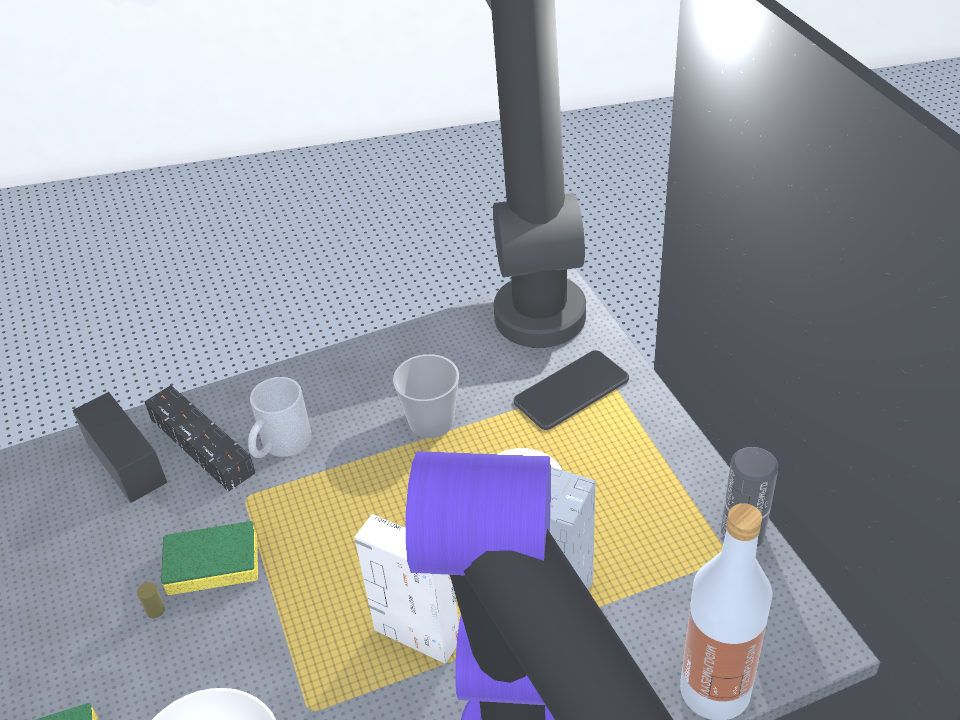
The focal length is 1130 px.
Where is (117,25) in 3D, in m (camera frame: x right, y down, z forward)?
(-1.067, -0.984, 3.327)

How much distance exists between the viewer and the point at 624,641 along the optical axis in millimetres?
1280

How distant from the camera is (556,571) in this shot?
75.5cm

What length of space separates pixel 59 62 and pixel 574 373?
2444 mm

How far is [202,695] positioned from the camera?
1198 millimetres

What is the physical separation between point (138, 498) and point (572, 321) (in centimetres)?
64.1

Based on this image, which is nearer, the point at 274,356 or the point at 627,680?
the point at 627,680

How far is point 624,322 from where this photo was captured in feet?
9.879

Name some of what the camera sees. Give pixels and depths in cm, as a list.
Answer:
- mug (281, 425): 146.8 cm
- phone (570, 389): 155.8 cm

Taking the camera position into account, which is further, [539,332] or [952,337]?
[539,332]

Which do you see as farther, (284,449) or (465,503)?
(284,449)

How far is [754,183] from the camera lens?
149.6 cm

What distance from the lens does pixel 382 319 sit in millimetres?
3074

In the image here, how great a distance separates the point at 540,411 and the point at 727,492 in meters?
0.308

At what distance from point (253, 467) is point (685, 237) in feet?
2.428

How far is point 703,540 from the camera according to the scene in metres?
1.373

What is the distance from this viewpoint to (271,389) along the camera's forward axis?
4.950 ft

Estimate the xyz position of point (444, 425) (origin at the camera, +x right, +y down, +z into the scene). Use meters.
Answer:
(-0.047, 0.087, 1.506)
